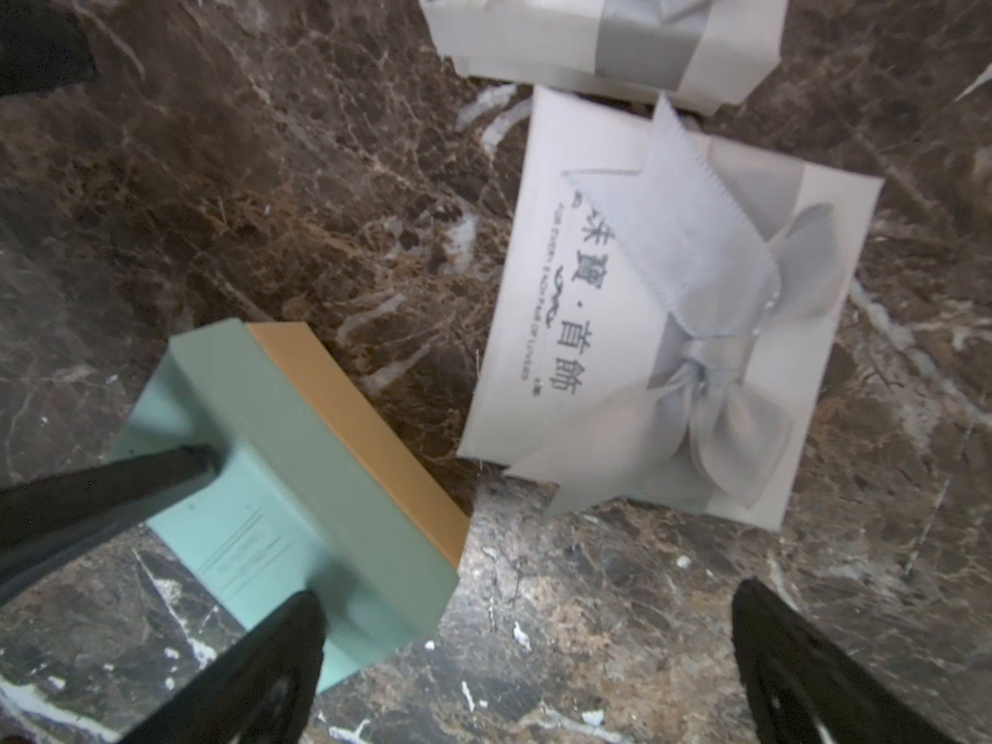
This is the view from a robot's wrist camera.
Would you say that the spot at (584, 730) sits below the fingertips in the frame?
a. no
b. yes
b
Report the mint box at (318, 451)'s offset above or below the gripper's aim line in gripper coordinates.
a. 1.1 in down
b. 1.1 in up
b
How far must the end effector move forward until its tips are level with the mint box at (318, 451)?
0.6 in
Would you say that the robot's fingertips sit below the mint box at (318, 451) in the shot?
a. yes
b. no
a
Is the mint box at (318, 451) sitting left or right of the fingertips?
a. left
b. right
a
